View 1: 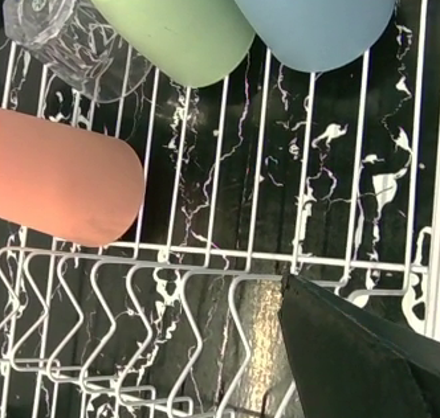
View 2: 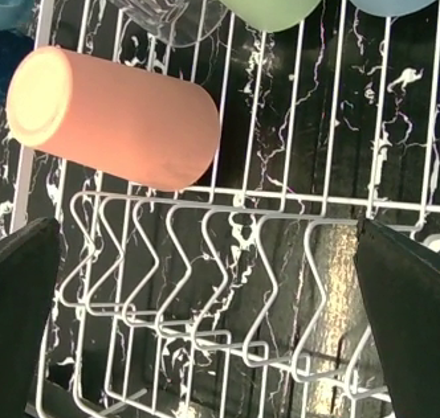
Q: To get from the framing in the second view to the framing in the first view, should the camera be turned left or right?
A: right
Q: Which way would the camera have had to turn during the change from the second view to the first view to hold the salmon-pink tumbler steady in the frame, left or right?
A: left
